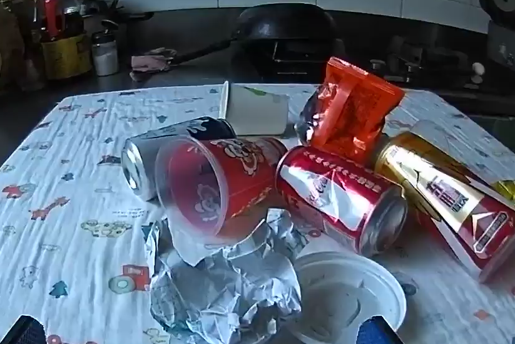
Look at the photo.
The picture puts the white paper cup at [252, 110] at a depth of 47.5 centimetres.
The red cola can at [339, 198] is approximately 6.1 centimetres in width.
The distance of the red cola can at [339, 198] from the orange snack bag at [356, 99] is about 10.9 centimetres.
